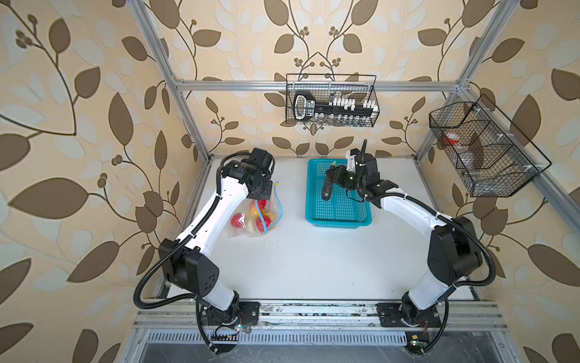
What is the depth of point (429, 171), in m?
1.20
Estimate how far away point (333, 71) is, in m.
0.90
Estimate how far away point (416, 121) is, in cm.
108.9
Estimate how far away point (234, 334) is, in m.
0.73
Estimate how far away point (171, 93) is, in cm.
94.4
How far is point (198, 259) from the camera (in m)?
0.41
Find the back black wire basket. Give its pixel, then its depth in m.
(328, 99), 0.812 m
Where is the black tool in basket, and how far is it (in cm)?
(304, 103), 83.5 cm
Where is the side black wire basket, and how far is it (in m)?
(491, 157), 0.745 m
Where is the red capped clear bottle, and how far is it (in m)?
(451, 138), 0.821 m
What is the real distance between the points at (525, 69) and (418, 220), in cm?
61.7
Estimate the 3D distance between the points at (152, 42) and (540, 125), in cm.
127.3
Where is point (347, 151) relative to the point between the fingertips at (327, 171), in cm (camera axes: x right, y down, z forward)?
7.0, -7.3, -5.2
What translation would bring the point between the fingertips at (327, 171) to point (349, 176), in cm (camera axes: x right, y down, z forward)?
6.3, 2.0, -11.9
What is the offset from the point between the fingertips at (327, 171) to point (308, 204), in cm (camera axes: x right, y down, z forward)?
-7.0, 13.3, 3.2
